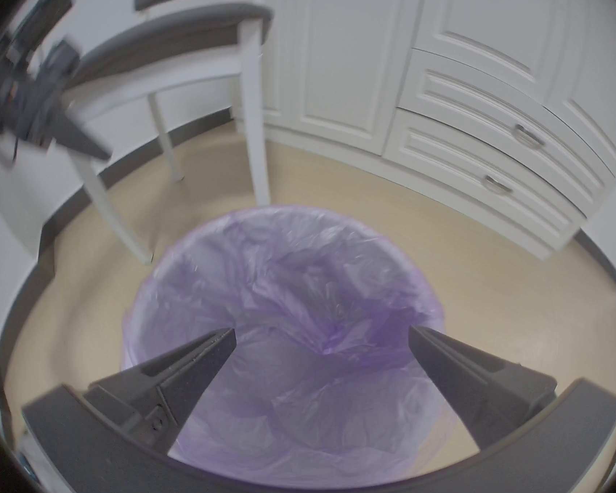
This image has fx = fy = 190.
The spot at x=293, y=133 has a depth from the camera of 73 centimetres.
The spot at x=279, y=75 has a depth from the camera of 56 centimetres.
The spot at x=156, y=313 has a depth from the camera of 14 centimetres.
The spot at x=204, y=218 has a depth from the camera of 50 centimetres.
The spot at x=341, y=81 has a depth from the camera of 48 centimetres.
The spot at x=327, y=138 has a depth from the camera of 67 centimetres.
